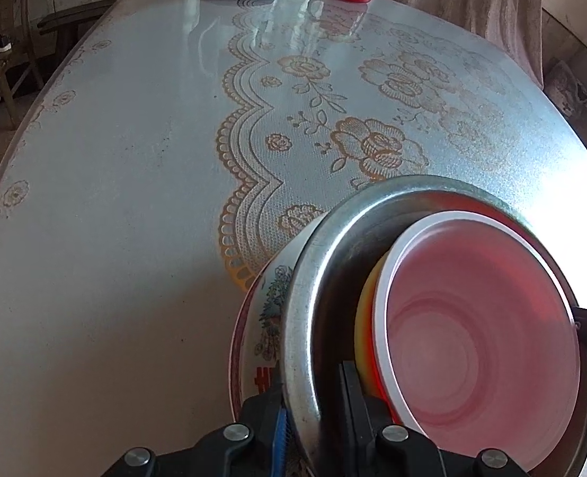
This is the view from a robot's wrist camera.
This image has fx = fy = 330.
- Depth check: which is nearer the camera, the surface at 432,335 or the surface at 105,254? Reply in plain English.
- The surface at 432,335 is in front.
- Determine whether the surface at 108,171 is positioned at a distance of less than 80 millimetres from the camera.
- Nope
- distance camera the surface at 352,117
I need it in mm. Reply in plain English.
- Estimated at 292 millimetres.
